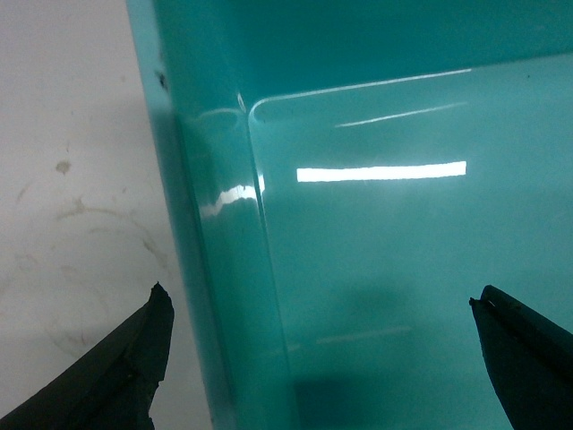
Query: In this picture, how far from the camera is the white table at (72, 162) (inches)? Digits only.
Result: 6.0
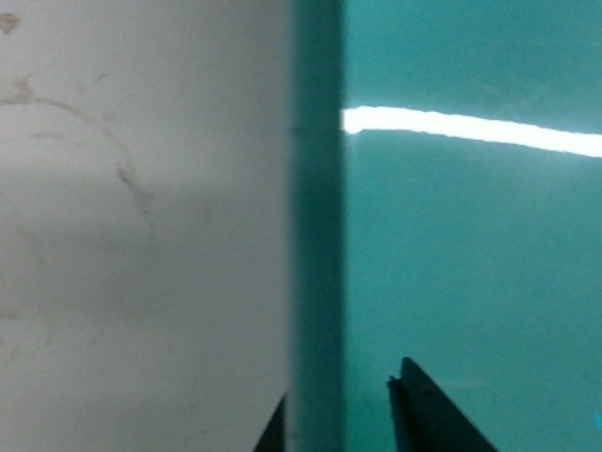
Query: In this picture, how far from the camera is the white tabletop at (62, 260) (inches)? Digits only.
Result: 5.7
